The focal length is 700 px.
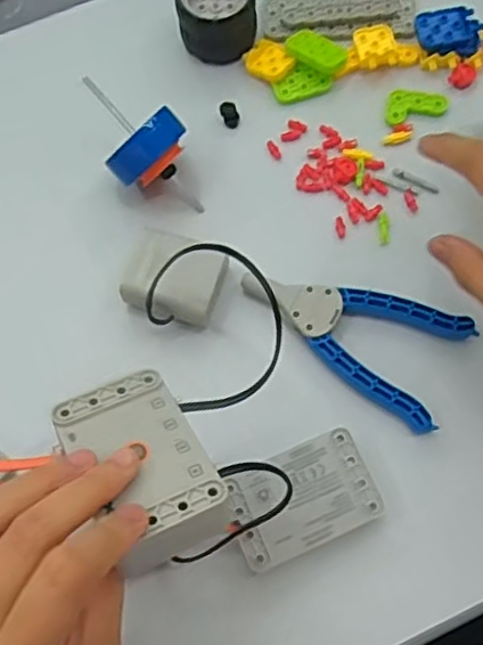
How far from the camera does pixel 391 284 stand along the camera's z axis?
1.360ft

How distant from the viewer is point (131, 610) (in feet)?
1.135

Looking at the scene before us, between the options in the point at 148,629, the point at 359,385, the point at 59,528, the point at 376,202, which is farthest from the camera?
the point at 376,202

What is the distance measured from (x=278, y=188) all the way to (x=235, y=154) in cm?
3.6

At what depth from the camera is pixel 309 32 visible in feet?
1.524

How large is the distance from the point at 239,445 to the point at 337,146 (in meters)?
0.197

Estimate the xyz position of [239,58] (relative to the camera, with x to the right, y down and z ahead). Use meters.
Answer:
(-0.001, -0.171, 0.464)

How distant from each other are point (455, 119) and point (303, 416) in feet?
0.694

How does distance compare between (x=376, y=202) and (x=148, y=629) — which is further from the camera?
(x=376, y=202)

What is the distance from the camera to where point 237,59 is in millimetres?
463

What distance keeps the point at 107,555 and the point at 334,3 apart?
391 mm

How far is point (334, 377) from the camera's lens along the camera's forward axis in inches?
15.37

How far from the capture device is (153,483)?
0.272 meters

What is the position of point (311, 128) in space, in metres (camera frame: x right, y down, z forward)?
(0.044, -0.122, 0.449)

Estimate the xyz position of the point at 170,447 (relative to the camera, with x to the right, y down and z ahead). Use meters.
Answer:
(-0.029, 0.051, 0.284)

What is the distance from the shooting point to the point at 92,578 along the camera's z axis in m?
0.222

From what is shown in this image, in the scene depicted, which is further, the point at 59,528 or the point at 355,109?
the point at 355,109

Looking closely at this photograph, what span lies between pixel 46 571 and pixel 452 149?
0.250 m

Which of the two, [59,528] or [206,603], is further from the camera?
[206,603]

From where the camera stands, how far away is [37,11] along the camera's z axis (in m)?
0.496

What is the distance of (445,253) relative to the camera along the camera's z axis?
34.3 cm

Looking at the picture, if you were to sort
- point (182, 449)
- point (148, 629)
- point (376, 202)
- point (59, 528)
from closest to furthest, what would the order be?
point (59, 528)
point (182, 449)
point (148, 629)
point (376, 202)

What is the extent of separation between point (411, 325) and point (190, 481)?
0.179 meters
